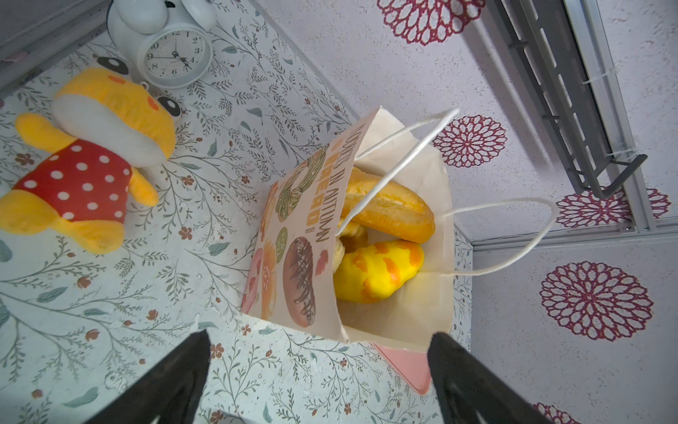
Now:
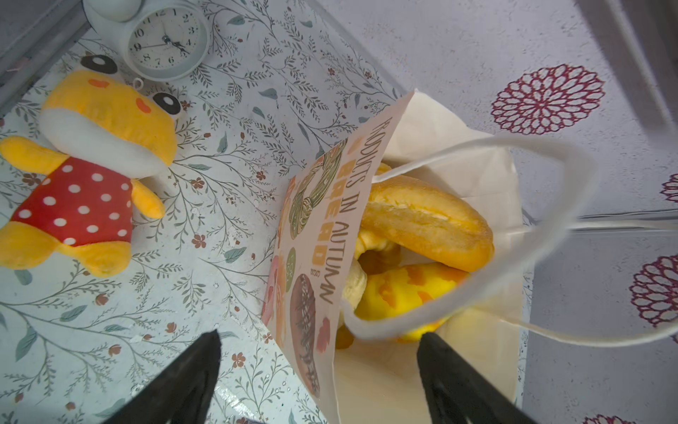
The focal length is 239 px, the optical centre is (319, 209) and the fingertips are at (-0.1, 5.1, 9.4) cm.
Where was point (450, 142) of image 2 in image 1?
[403, 150]
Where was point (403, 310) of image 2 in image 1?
[372, 272]
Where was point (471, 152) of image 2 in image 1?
[417, 159]
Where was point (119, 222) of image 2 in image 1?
[117, 204]
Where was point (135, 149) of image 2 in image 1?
[142, 139]
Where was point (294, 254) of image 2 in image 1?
[285, 231]
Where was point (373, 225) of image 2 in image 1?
[349, 209]
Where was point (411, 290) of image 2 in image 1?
[378, 258]
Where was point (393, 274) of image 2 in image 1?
[364, 249]
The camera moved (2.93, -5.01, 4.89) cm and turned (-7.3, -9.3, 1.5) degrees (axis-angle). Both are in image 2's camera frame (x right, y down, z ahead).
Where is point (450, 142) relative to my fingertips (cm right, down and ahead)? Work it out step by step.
In image 1: (403, 150)
Lens distortion: small
With the camera's turn undone = (403, 150) rotated by (7.3, 9.3, -1.5) degrees = (452, 107)
Shift in y = 107 - 142 = -35 px
Pixels from centre = 107 - 209 = -102 px
Depth = (focal length * move down - pixels from centre * move ahead) / shift = (239 * (-5.01) - (-102) * 4.89) / (-35) = (-1197.39 - (-498.78)) / (-35) = -698.61 / (-35) = 20.0 cm
Right of the camera: about 11.0 cm
Down from the camera: about -5.3 cm
From the fingertips = (right, down, depth) - fingertips = (11.0, -5.3, 20.0) - (-0.1, 5.1, 9.4) = (11.1, -10.4, 10.6) cm
Would closing now pinch that exact spot? no
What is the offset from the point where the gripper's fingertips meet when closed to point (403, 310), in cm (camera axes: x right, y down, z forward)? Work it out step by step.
In image 1: (372, 272)
Lens distortion: small
With the camera's turn undone = (372, 272) rotated by (7.3, 9.3, -1.5) degrees = (414, 241)
Shift in y = 241 - 310 = -69 px
Pixels from centre = 241 - 209 = 32 px
Depth = (focal length * move down - pixels from centre * move ahead) / shift = (239 * (-5.01) - 32 * 4.89) / (-69) = (-1197.39 - 156.48) / (-69) = -1353.87 / (-69) = 19.6 cm
Right of the camera: about 7.0 cm
Down from the camera: about 7.8 cm
From the fingertips = (right, down, depth) - fingertips = (7.0, 7.8, 19.6) - (-0.1, 5.1, 9.4) = (7.1, 2.7, 10.2) cm
Would closing now pinch that exact spot? no
